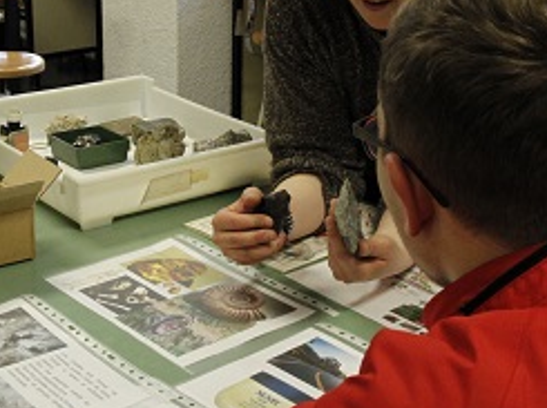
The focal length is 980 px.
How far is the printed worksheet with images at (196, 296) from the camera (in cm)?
132.4
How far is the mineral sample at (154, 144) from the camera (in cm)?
171.8
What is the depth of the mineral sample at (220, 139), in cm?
179.2
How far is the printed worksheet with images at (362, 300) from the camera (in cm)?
135.9
